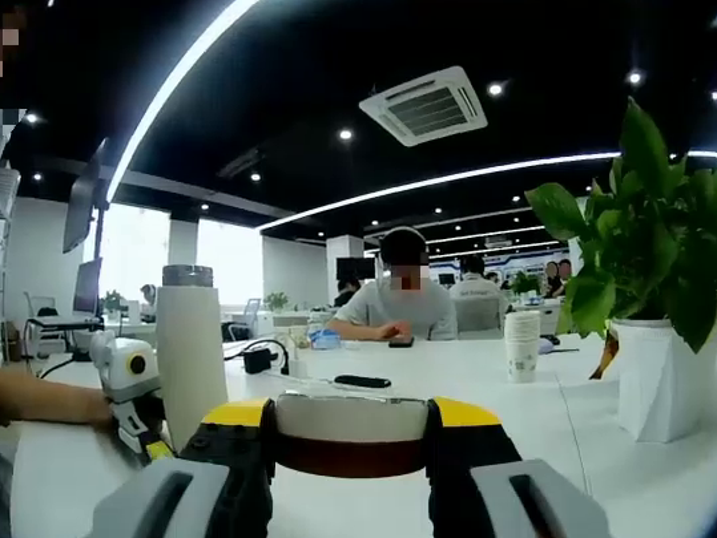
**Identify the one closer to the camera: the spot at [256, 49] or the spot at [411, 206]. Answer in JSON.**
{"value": "spot at [256, 49]"}

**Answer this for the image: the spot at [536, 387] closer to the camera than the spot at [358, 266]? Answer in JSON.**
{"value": true}

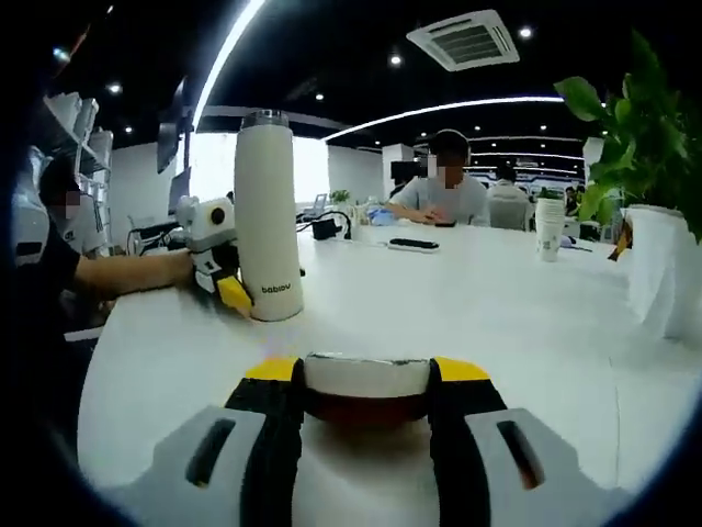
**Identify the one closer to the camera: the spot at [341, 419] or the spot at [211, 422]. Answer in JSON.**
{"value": "spot at [211, 422]"}

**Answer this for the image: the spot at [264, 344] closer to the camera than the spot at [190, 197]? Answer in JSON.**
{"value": true}

